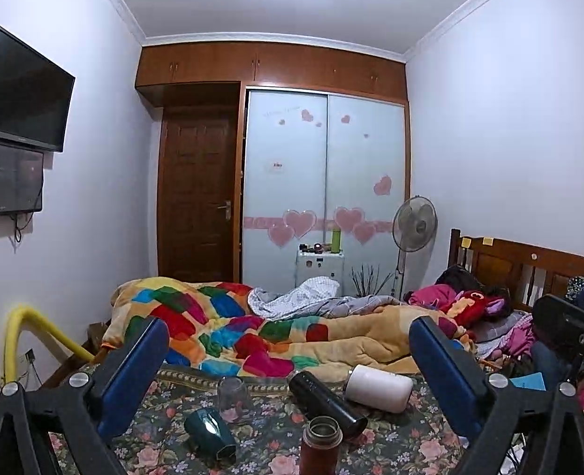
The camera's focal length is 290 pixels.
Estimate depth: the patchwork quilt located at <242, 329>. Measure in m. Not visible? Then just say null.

1.046 m

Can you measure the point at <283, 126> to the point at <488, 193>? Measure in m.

1.696 m

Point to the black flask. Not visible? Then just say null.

<327, 405>

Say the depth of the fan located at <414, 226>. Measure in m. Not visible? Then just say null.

1.992 m

